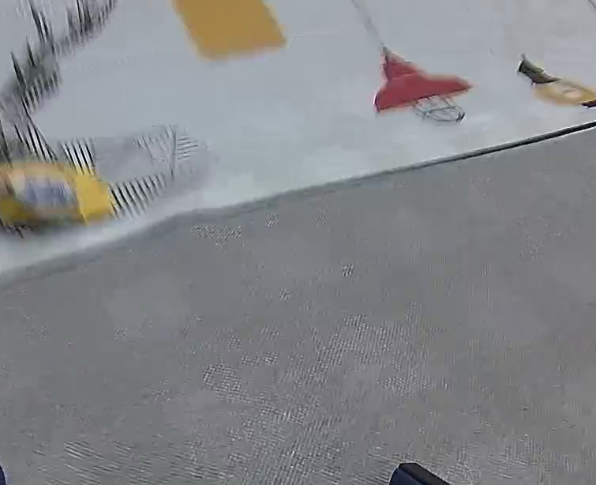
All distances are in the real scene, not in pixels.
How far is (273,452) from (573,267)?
16.0 centimetres

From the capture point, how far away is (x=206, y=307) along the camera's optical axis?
0.689ft

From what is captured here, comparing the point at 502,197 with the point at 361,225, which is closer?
the point at 361,225

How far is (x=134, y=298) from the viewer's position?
212mm

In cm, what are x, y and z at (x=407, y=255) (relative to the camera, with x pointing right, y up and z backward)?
(4.5, -0.5, -24.2)

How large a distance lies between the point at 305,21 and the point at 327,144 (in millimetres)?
118

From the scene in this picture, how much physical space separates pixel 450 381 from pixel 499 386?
1.7cm

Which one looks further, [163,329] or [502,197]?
[502,197]

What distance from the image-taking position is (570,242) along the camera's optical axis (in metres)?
0.26

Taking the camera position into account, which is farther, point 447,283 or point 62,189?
point 62,189

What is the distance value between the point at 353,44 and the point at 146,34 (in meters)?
0.14

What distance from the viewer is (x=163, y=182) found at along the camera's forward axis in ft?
0.92

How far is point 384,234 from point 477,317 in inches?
2.37

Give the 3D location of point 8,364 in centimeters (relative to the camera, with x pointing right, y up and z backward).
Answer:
(-9.8, -4.0, -18.1)

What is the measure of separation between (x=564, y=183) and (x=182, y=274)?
0.21 m

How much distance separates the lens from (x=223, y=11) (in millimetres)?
369

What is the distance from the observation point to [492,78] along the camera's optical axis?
0.42 meters

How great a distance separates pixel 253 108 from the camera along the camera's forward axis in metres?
0.34

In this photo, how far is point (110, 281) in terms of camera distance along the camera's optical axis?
8.65 inches

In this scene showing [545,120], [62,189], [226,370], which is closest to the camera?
[226,370]

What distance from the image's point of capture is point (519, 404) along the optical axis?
176 millimetres

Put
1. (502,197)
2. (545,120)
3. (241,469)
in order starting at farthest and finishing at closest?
(545,120) > (502,197) > (241,469)

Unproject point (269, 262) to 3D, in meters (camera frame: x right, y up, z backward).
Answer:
(-0.011, -0.008, -0.234)
